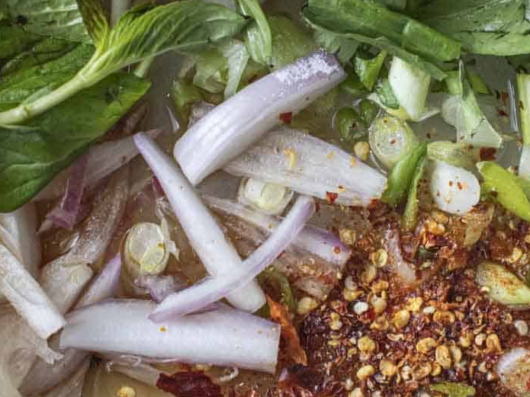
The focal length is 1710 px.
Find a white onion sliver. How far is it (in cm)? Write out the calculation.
Location: (175, 334)
Endpoints: (65, 325), (277, 344)
Size in the image = sqrt((277 - 65)^2 + (344 - 325)^2) = 213 px
Real size ≈ 4.2 cm
Distance = focal length * real size / size in the image = 1710 * 4.2 / 213 = 33.7 cm
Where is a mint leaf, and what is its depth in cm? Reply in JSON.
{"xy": [31, 147], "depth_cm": 31.4}
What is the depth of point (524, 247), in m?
0.344
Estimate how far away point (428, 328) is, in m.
0.338
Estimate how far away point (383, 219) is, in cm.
34.3
